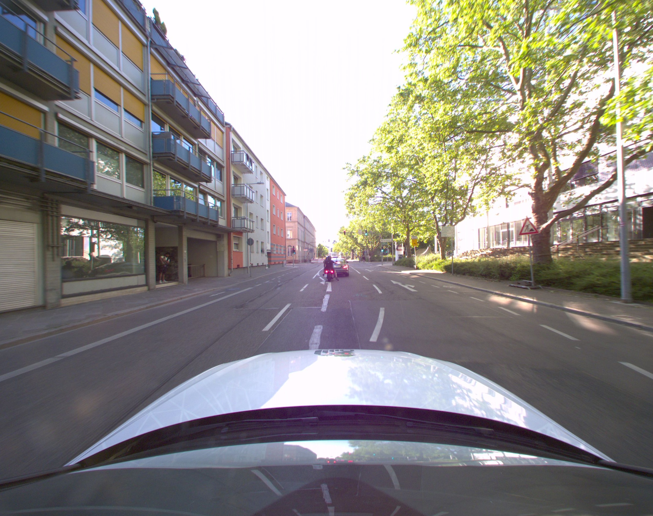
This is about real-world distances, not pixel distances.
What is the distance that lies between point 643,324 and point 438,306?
4.05 metres

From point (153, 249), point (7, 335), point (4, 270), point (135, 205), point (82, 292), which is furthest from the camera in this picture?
point (153, 249)

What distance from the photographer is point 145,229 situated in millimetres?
11490

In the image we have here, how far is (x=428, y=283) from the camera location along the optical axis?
13.6m

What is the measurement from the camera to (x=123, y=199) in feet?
29.9

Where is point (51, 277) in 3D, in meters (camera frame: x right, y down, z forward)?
(-8.67, 0.63, 7.57)

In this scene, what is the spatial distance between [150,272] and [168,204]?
334cm

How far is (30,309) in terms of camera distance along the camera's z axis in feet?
23.1

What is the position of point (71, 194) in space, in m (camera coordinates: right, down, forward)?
(-8.16, -1.94, 7.69)

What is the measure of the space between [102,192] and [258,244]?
59.6ft

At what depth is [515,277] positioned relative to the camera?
38.4 feet

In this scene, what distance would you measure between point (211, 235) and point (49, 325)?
1324cm

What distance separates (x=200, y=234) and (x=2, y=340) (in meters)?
12.8

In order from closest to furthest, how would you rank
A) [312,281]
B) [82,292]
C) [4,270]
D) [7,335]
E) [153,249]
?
1. [7,335]
2. [4,270]
3. [82,292]
4. [153,249]
5. [312,281]

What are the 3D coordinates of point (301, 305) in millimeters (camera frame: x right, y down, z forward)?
(-943, 1543, 7807)

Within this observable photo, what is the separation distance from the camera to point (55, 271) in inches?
302

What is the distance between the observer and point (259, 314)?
6743mm

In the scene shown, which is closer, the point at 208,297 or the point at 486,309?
the point at 486,309

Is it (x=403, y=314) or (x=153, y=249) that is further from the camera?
(x=153, y=249)

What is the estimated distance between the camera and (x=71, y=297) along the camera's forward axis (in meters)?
8.19

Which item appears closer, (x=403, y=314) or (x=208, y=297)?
(x=403, y=314)

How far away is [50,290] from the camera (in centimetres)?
754

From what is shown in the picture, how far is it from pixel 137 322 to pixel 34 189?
5.07m
